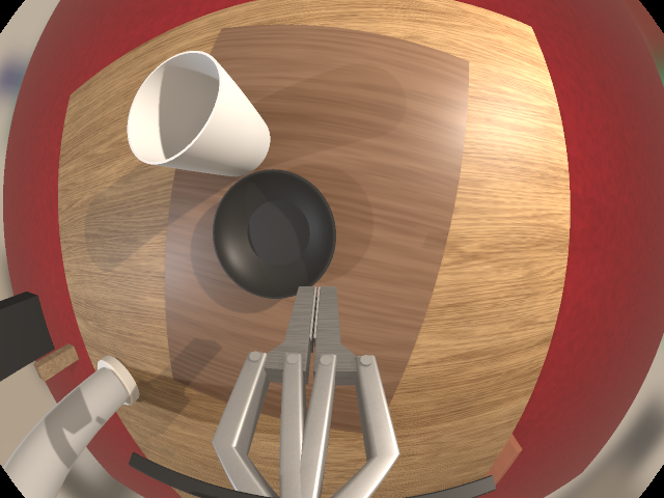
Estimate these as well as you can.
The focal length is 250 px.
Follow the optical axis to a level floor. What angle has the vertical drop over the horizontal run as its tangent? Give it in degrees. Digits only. 81
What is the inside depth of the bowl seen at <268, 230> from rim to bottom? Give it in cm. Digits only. 2.3
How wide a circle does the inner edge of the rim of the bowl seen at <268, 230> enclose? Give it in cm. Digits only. 9.9
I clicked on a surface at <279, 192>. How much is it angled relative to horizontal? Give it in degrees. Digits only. 31
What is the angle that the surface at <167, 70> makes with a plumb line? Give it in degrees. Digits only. 1
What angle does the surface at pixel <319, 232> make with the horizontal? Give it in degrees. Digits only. 33
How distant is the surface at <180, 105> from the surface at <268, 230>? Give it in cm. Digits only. 12.9
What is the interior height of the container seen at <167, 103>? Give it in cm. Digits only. 10.1
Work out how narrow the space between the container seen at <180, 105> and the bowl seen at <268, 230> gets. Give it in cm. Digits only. 0.8
